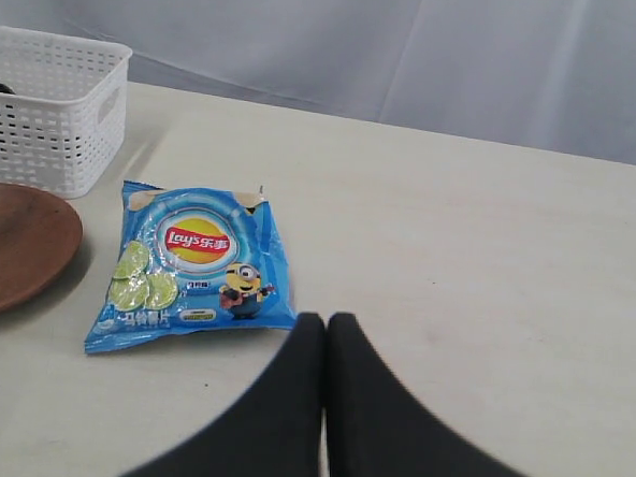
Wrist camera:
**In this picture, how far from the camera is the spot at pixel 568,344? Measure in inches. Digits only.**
16.0

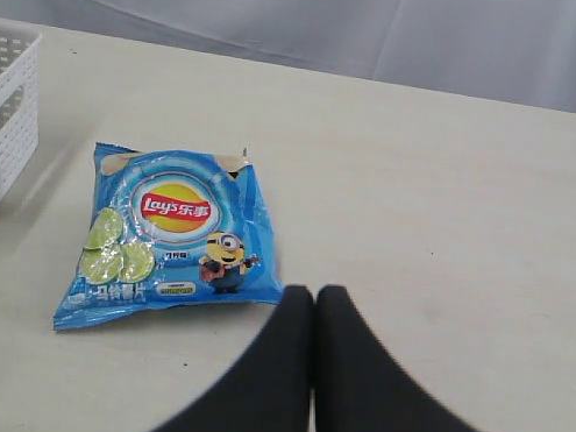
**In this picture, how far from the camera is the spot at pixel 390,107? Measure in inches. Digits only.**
24.5

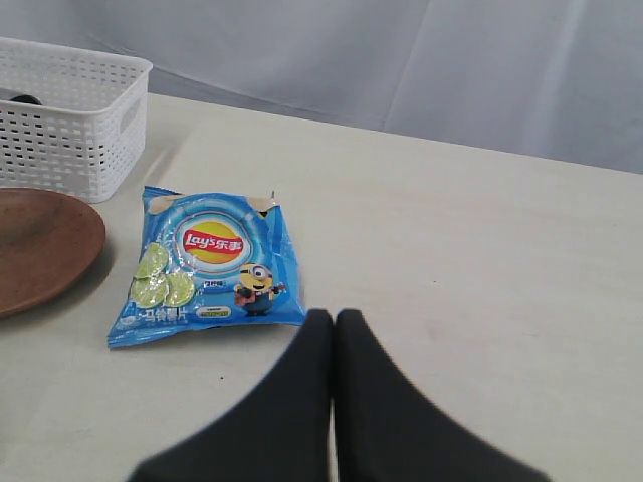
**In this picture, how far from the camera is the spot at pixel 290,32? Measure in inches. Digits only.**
27.1

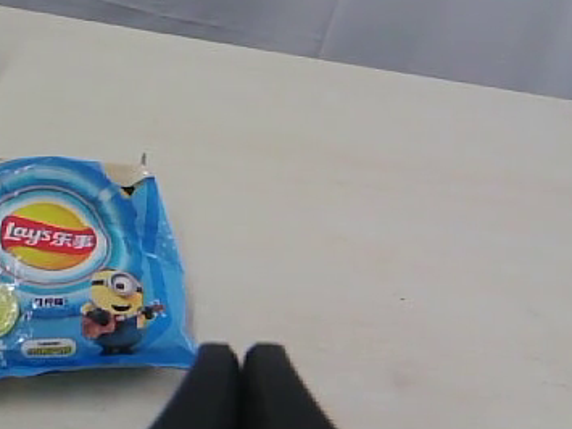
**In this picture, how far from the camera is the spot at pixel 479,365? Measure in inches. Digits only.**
16.2

